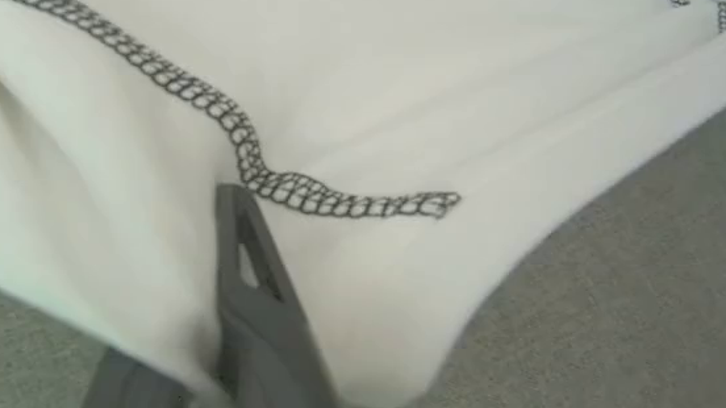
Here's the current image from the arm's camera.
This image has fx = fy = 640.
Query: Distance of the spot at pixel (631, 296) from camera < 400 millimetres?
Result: yes
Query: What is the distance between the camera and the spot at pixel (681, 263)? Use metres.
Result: around 0.223 metres
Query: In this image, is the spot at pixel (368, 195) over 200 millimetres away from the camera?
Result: no
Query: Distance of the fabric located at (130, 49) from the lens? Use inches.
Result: around 6.0 inches
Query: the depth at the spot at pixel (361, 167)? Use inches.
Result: around 6.7 inches
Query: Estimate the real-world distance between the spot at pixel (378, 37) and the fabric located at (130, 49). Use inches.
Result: around 3.1 inches
